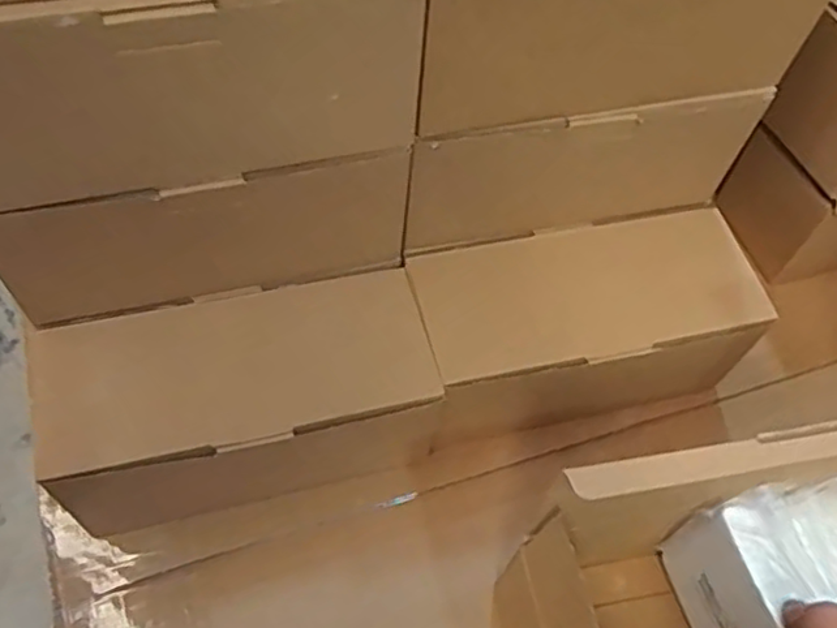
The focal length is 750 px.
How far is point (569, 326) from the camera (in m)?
0.438
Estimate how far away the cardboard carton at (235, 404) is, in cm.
44.9
